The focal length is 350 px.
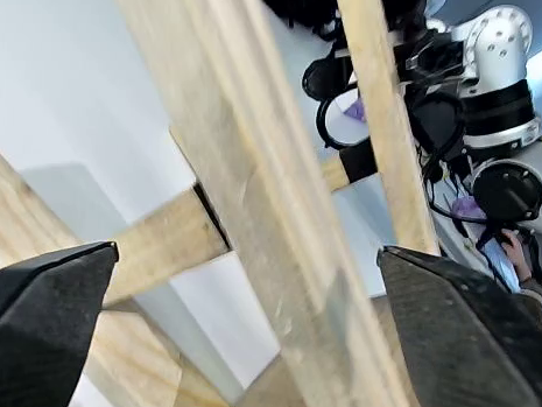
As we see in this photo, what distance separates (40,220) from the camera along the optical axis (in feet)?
0.625

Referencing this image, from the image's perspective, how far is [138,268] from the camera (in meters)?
0.166

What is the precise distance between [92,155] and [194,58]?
7.74 inches

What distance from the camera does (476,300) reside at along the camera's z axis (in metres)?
0.063

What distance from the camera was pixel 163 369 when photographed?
19.8 centimetres

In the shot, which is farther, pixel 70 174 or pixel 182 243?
pixel 70 174

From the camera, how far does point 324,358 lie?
11.0 cm

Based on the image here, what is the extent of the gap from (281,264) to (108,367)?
0.442 feet

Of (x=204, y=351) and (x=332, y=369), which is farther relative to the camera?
(x=204, y=351)

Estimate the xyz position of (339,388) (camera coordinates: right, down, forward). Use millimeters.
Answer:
(23, 61, 112)

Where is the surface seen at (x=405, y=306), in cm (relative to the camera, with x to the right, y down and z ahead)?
(3.3, 2.5, 8.6)

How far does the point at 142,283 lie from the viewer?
0.553ft

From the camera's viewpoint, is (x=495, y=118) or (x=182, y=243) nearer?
(x=182, y=243)

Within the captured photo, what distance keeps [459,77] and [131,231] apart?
1.051 ft

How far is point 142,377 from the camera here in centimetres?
18.7

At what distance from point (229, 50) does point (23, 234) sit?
0.156 m

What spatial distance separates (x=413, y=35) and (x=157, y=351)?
0.288 meters

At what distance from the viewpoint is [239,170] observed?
10.2 cm

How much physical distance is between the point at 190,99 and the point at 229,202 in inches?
1.21

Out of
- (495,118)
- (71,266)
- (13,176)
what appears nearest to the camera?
(71,266)

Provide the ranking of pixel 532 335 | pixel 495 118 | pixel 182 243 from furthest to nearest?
pixel 495 118 → pixel 182 243 → pixel 532 335

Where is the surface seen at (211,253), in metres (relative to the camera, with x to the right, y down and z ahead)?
(-0.024, 0.021, 0.142)

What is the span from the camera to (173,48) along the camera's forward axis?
10.1 centimetres
